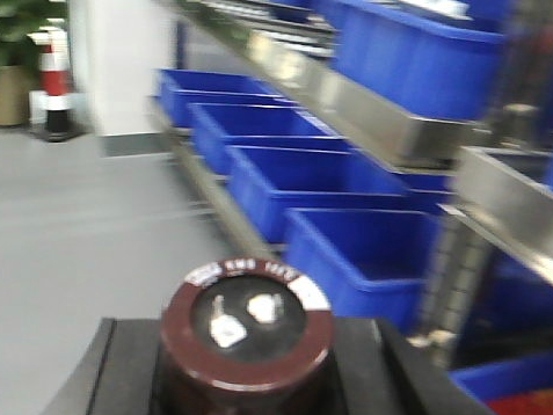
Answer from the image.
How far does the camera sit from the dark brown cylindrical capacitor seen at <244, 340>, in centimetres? 10.5 centimeters
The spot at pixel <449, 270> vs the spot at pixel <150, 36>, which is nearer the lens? the spot at pixel <449, 270>
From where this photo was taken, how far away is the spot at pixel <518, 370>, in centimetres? 106.5 centimeters
